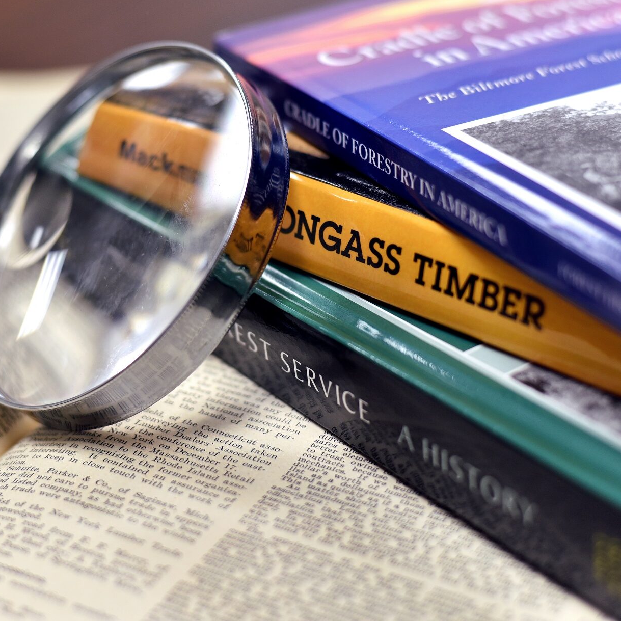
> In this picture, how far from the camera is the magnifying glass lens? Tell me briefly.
Roughly 27.0cm.
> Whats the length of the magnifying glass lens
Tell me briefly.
Estimated 8.8cm.
